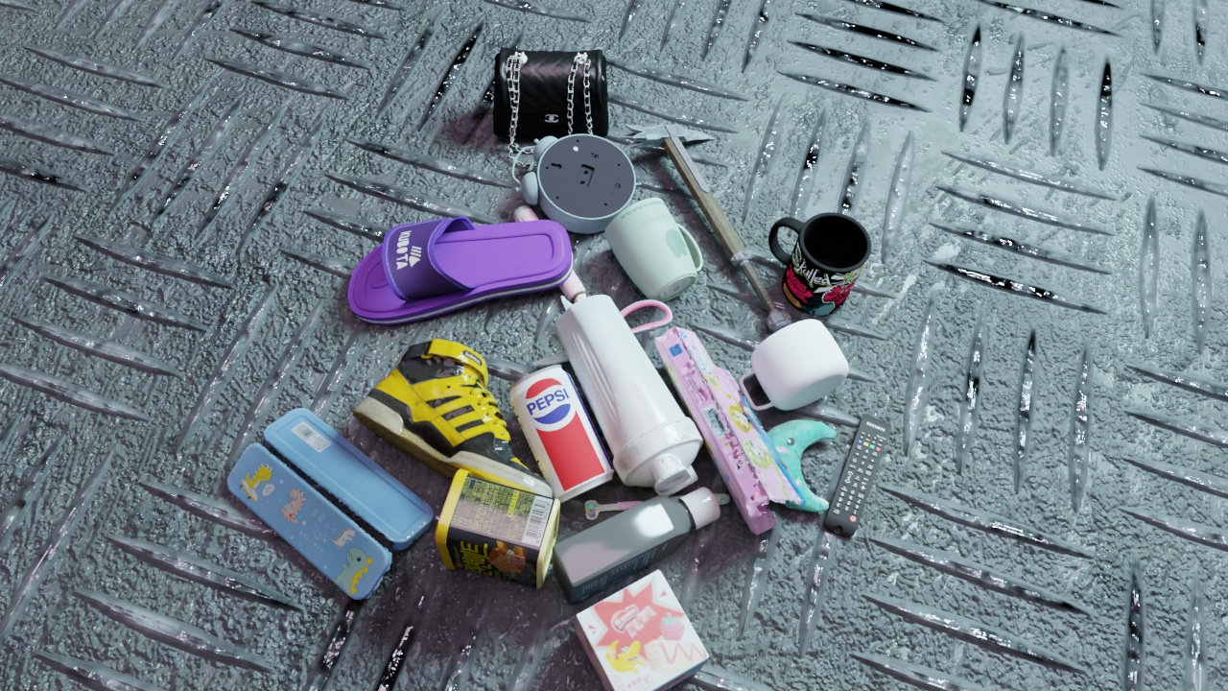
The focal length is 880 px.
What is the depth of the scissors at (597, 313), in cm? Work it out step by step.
Edges: (534, 363), (673, 315)
Actual size across the line of sight ≈ 16.7 cm
Apparent size = √((673 - 534)² + (363 - 315)²) = 147 px
Depth = focal length · actual size / apparent size = 880 · 16.7 / 147 = 100.0 cm
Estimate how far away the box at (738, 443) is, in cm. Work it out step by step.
Edges: (664, 331), (773, 525)
Actual size across the line of sight ≈ 23.5 cm
Apparent size = √((773 - 664)² + (525 - 331)²) = 223 px
Depth = focal length · actual size / apparent size = 880 · 23.5 / 223 = 92.7 cm
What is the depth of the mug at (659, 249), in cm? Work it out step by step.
Edges: (621, 210), (687, 288)
Actual size across the line of sight ≈ 12.2 cm
Apparent size = √((687 - 621)² + (288 - 210)²) = 102 px
Depth = focal length · actual size / apparent size = 880 · 12.2 / 102 = 105.3 cm
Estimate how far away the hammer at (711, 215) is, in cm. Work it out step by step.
Edges: (649, 127), (789, 323)
Actual size across the line of sight ≈ 29.9 cm
Apparent size = √((789 - 649)² + (323 - 127)²) = 241 px
Depth = focal length · actual size / apparent size = 880 · 29.9 / 241 = 109.2 cm
